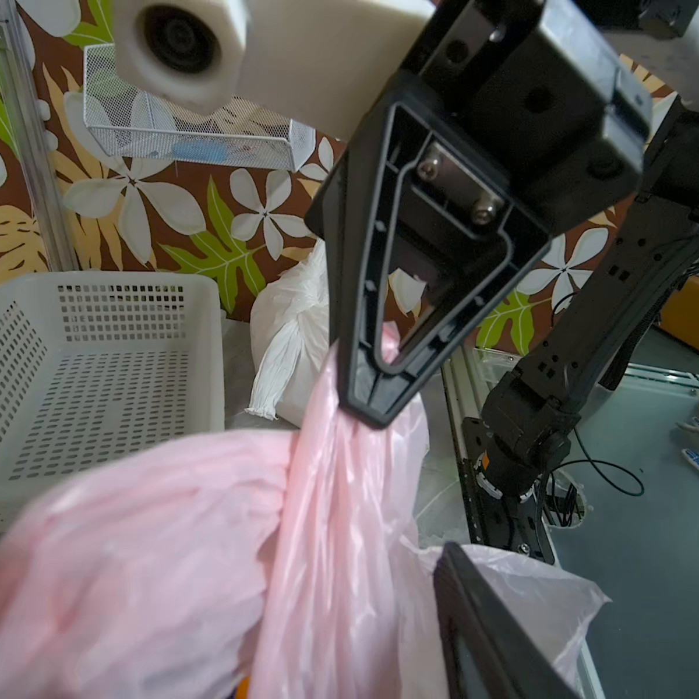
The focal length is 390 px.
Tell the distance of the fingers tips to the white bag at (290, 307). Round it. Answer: 41 centimeters
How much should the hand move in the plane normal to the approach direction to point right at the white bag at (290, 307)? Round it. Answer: 6 centimeters left; 9 centimeters down
